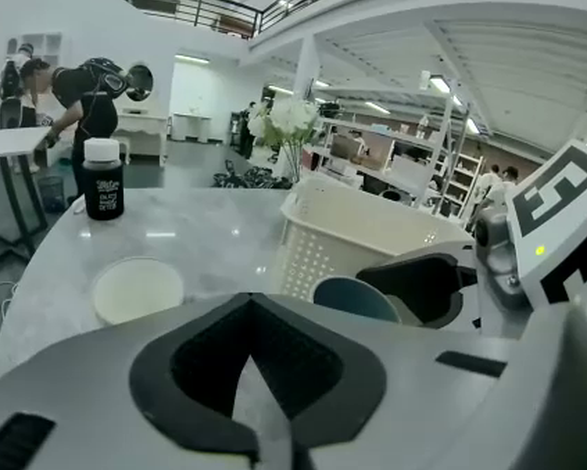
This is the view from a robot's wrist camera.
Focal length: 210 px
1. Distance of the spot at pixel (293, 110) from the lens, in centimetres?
About 37.7 centimetres.
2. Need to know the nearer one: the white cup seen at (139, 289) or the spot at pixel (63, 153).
The white cup seen at (139, 289).
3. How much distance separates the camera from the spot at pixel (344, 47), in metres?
About 2.797 metres.
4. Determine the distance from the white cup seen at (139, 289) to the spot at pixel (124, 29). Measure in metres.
About 3.797 metres.
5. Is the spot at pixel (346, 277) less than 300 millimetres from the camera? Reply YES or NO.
YES.
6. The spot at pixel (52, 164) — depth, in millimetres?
About 1542 millimetres.
